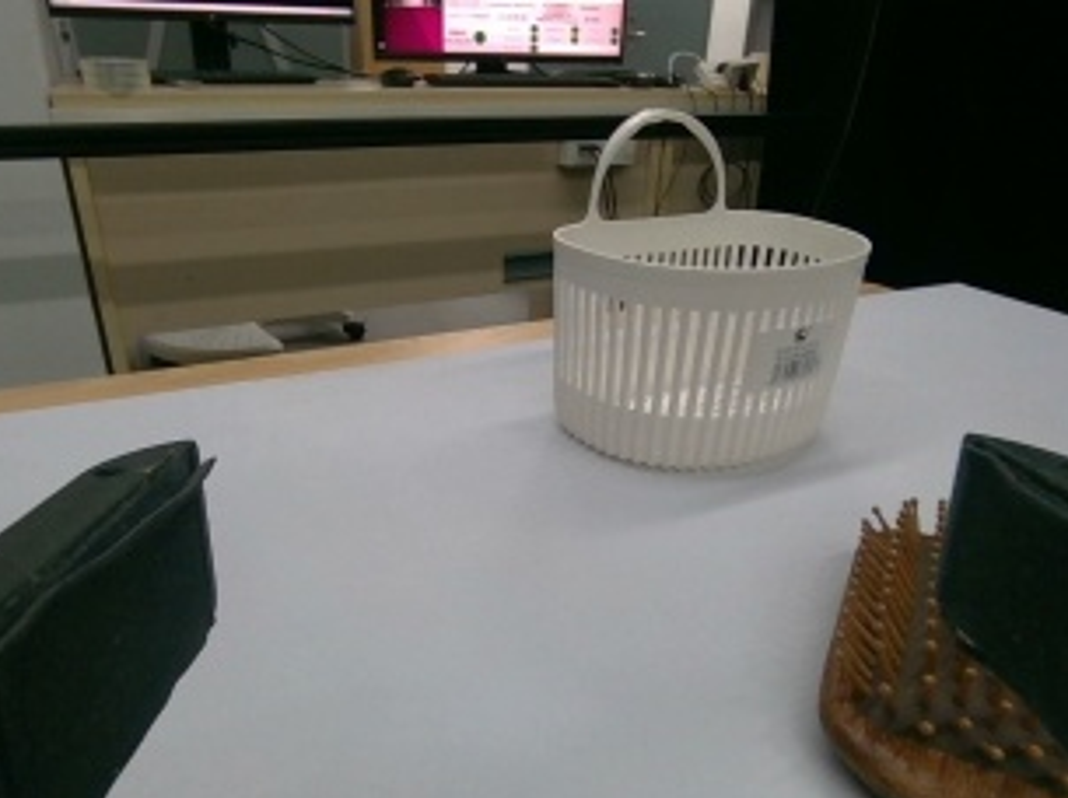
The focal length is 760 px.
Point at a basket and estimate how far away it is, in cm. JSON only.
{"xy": [709, 295], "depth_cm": 32.0}
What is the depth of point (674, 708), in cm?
23.1
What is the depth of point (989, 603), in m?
0.082
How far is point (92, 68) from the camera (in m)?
1.203
